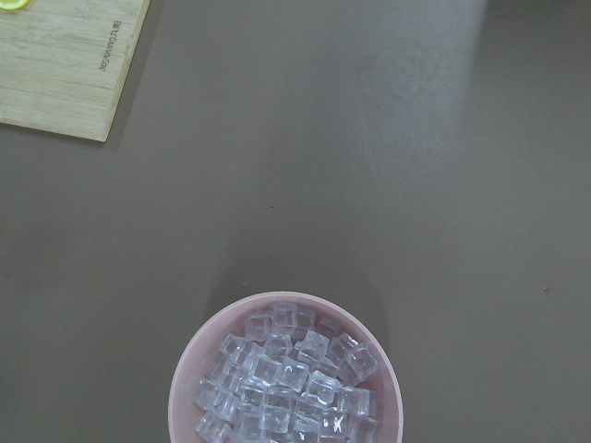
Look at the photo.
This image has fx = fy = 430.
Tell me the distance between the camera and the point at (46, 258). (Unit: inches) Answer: 20.3
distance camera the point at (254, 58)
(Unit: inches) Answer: 20.8
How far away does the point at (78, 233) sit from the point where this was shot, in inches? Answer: 20.3
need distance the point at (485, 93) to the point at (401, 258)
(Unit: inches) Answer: 8.4
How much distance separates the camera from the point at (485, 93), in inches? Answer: 19.0
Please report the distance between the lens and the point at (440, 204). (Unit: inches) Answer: 18.4
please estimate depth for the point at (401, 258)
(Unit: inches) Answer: 18.2
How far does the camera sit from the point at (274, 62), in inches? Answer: 20.6
